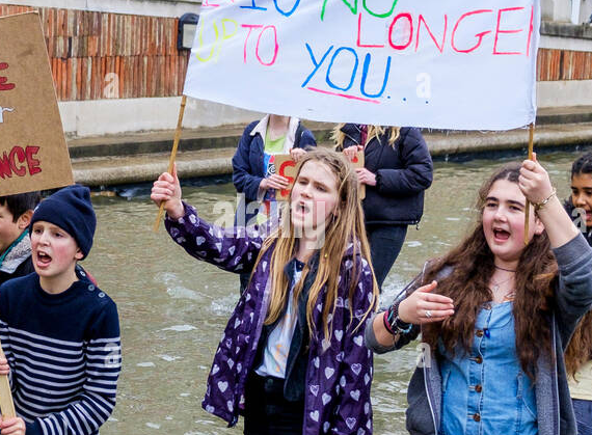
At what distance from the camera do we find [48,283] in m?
5.53

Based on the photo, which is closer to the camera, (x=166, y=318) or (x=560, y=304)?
(x=560, y=304)

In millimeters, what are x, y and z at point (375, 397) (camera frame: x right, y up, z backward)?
(426, -963, -8974)

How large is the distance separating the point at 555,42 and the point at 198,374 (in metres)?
14.5

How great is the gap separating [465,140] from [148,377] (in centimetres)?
1041

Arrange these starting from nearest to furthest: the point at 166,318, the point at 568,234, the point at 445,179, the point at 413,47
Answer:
the point at 568,234 < the point at 413,47 < the point at 166,318 < the point at 445,179

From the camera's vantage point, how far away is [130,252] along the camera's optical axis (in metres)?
12.6

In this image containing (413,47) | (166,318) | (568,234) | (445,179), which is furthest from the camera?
(445,179)

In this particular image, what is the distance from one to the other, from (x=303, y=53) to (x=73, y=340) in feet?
4.84

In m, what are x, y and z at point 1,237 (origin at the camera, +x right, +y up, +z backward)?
(-1.05, -0.07, -5.98)

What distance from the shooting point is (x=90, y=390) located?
547 centimetres

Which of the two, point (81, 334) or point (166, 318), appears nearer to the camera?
point (81, 334)

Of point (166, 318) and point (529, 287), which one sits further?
point (166, 318)

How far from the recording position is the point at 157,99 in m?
18.5

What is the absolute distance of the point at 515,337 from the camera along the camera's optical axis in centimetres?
511

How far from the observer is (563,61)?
2294 cm

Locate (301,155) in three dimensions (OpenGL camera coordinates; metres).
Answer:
(0.02, 0.22, -5.89)

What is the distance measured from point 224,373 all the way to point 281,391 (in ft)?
0.70

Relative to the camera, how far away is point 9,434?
5.27 meters

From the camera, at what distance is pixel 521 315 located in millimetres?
5095

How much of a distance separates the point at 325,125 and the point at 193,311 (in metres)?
9.11

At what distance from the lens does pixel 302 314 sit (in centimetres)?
568

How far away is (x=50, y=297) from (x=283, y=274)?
0.79 meters
